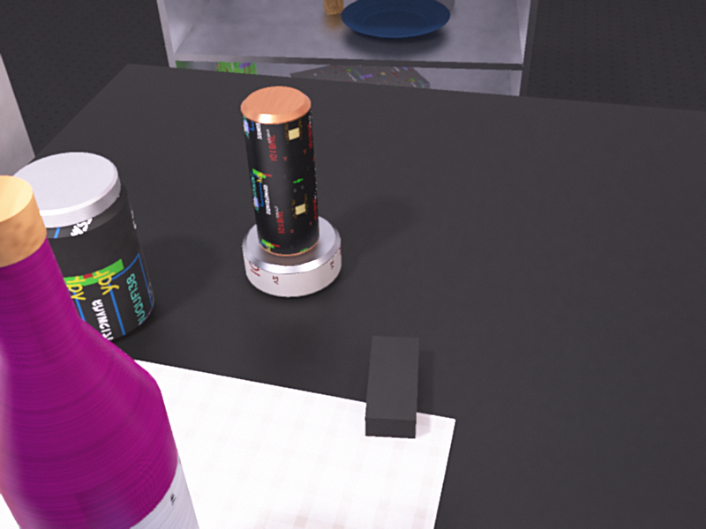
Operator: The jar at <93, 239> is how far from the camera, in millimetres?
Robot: In this image, the depth of the jar at <93, 239> is roughly 568 millimetres.
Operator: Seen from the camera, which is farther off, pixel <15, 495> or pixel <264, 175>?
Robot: Looking at pixel <15, 495> and pixel <264, 175>, the one further back is pixel <264, 175>.
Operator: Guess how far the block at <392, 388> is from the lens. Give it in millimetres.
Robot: Seen from the camera, the block at <392, 388> lies at a depth of 558 millimetres.
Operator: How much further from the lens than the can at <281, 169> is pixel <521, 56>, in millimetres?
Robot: The depth offset of pixel <521, 56> relative to the can at <281, 169> is 732 millimetres.
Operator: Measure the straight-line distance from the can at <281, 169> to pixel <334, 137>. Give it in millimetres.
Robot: The 3D distance between the can at <281, 169> and pixel <334, 137> comes to 284 millimetres.
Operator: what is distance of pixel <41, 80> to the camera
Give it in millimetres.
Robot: The z-distance from the camera to pixel <41, 80> is 2501 millimetres.
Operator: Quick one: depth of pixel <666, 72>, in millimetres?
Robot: The picture puts pixel <666, 72> at a depth of 2430 millimetres.
